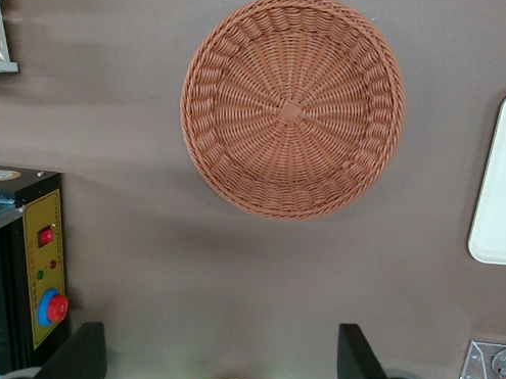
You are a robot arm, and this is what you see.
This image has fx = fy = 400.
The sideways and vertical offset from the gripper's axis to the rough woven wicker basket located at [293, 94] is 2.7 inches right and 5.3 inches up.
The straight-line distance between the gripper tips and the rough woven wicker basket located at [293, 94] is 17.4 inches.
